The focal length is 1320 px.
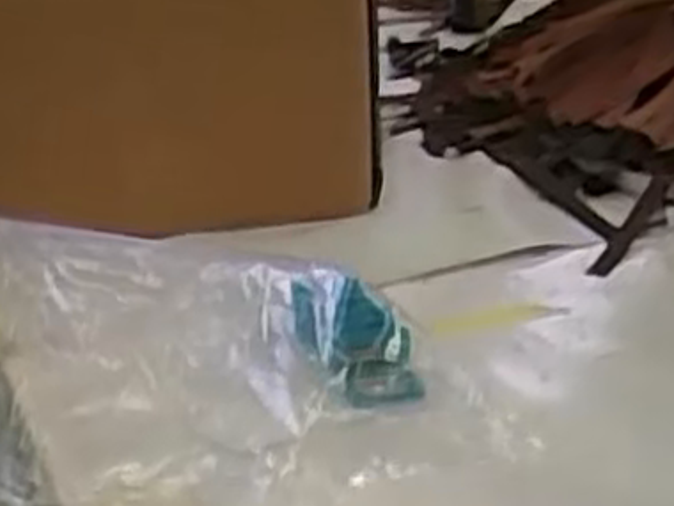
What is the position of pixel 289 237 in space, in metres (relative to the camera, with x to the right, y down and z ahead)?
(-0.037, -0.012, 1.044)

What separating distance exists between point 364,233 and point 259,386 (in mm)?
345

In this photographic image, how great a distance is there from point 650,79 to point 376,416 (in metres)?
0.609

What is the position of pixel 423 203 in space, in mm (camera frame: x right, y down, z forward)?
(72, -41, 1121)

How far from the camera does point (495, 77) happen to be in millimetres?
1283

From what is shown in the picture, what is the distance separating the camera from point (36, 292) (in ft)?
2.088

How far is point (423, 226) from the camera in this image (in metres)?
1.052

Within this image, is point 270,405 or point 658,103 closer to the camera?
point 270,405

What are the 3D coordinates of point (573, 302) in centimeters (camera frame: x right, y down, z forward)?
(15.8, 3.4, 88.9)

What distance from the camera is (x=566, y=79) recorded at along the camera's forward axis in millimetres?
1229

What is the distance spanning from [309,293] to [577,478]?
22.4cm

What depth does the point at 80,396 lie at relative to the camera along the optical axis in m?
0.758

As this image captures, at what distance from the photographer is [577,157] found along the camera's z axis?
1134mm

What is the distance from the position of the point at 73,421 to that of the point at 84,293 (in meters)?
0.121

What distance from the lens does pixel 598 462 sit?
0.631 metres

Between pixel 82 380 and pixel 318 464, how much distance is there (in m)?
0.160

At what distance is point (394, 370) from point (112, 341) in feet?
0.560

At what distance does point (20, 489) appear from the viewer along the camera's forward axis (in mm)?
607

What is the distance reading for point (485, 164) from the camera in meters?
1.191
